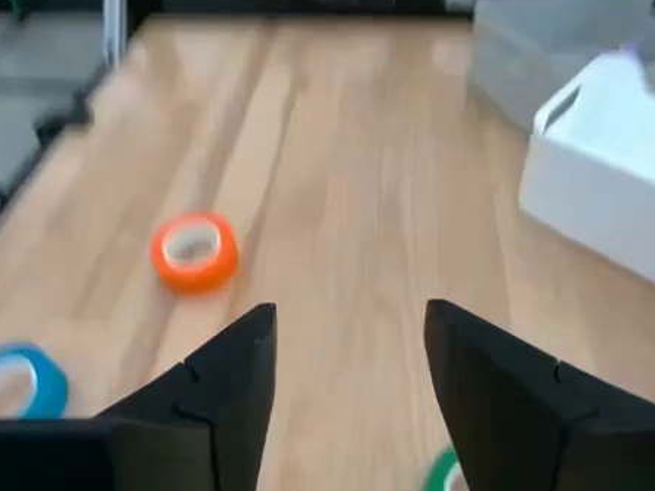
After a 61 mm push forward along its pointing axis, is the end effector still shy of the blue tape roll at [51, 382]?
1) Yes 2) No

1

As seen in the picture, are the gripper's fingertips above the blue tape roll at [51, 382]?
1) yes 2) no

1

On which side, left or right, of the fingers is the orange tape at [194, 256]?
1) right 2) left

2

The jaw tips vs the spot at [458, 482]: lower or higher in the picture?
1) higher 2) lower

1

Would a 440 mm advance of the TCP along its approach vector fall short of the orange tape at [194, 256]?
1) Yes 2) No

2

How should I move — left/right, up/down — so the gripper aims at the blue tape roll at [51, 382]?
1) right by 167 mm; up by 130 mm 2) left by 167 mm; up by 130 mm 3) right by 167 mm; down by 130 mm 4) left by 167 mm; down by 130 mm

4

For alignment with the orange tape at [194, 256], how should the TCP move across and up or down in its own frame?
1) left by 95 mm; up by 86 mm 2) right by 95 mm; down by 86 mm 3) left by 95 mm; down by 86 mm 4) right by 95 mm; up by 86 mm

3

